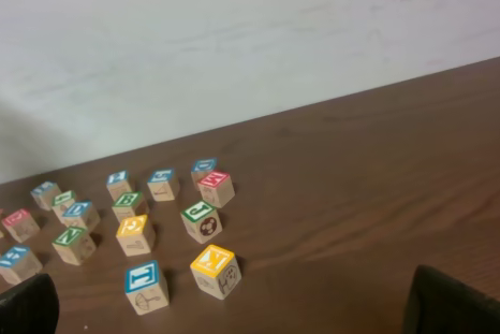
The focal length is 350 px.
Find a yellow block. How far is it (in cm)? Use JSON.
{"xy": [214, 259], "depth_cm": 30.1}
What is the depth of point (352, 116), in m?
0.54
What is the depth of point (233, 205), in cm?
41.5
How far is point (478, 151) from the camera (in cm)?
39.1
